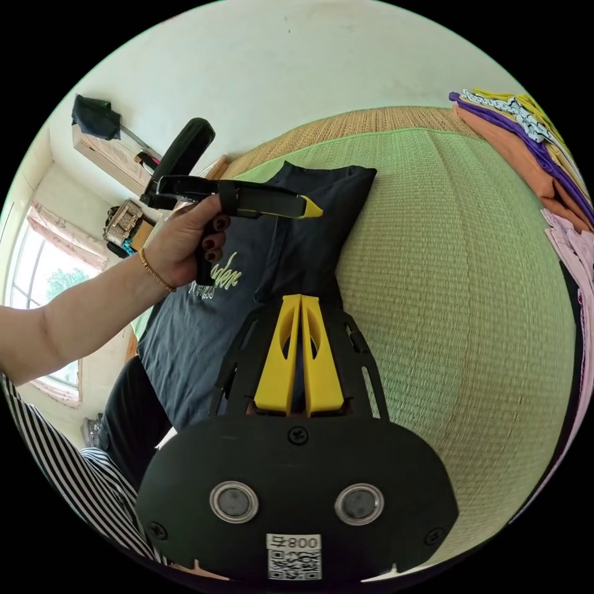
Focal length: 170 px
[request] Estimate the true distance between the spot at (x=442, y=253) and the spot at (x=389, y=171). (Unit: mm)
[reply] approx 204 millimetres
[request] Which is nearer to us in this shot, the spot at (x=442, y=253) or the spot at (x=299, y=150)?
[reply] That's the spot at (x=442, y=253).
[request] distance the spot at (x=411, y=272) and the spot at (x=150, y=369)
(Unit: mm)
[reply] ~683 millimetres
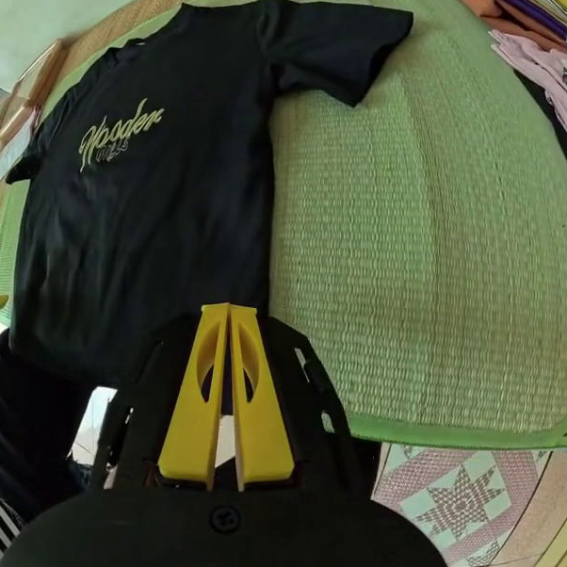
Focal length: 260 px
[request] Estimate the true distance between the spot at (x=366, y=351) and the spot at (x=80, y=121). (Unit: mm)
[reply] approx 743 millimetres
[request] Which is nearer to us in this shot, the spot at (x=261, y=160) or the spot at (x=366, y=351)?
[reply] That's the spot at (x=366, y=351).
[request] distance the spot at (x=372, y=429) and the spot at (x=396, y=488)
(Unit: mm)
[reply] ~867 millimetres
